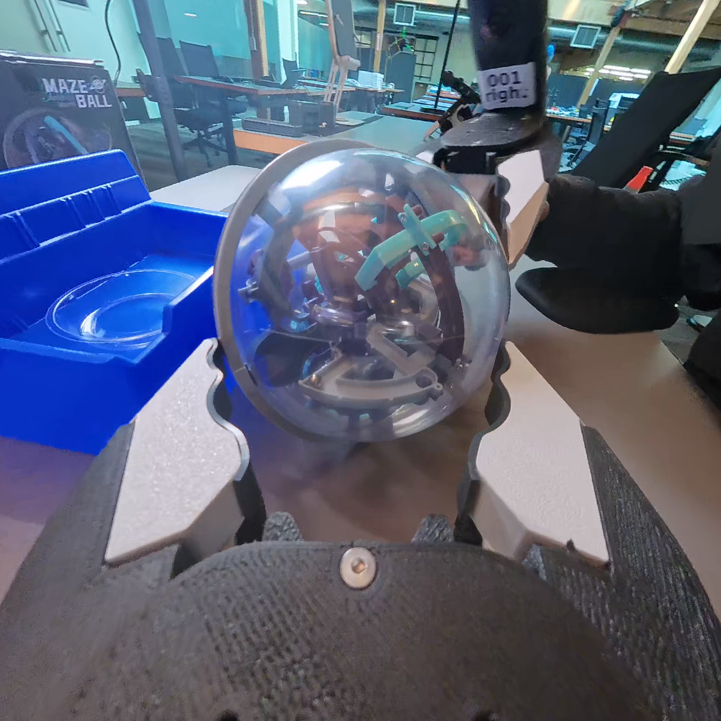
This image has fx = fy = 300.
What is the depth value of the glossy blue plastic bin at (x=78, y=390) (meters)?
The glossy blue plastic bin at (x=78, y=390) sits about 0.122 m away.
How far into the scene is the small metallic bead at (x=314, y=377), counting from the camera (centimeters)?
It's 12.3 cm away.
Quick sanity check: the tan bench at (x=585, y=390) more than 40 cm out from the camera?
Nope.
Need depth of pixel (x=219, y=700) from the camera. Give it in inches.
It's 1.5 in away.
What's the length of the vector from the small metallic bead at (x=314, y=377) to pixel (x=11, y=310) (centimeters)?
Looks like 28.4 cm.
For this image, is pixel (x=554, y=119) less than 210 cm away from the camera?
Nope.
